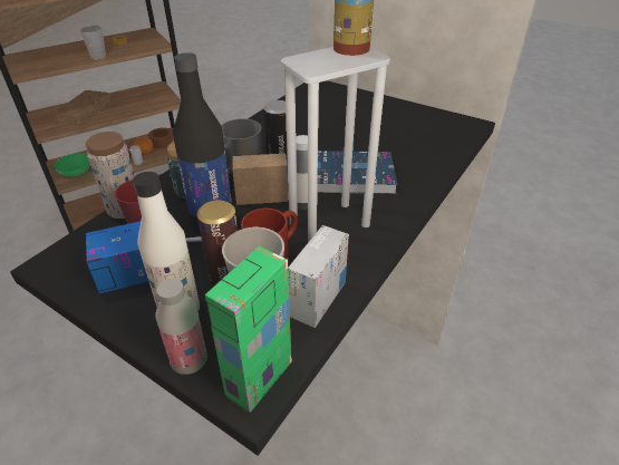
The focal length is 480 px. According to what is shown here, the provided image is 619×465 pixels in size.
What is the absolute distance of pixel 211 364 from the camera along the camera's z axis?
63.3 cm

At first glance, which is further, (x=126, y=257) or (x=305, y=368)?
(x=126, y=257)

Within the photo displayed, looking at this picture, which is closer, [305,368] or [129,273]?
[305,368]

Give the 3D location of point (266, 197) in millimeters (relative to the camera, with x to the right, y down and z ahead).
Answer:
(-81, -64, 889)

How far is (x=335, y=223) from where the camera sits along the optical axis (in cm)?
85.3

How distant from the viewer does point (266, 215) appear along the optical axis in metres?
0.761

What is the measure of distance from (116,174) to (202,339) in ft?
1.159

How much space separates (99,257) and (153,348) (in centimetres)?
15.7

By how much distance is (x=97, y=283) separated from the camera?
71.1cm

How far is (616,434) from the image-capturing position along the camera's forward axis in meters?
1.454

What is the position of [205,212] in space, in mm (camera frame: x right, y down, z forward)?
(-144, -28, 661)

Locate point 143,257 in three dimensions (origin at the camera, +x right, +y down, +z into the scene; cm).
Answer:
(-21.2, 3.1, 60.6)

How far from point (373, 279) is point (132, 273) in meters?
0.370

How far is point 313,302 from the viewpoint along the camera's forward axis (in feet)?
2.115

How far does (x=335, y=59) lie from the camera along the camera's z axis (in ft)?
2.148

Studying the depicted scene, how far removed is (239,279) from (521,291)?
1648mm

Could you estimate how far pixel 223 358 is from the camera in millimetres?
536

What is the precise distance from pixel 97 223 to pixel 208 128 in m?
0.307

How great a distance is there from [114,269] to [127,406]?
0.974 metres

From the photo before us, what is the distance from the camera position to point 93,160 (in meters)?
0.775
